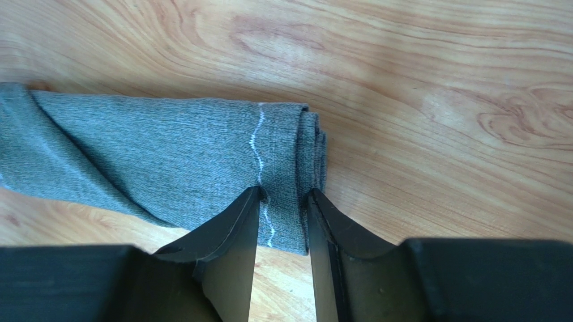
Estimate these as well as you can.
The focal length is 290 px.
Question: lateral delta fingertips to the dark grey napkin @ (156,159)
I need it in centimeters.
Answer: 7.5 cm to the left

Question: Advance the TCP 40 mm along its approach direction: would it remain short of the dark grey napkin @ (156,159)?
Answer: no

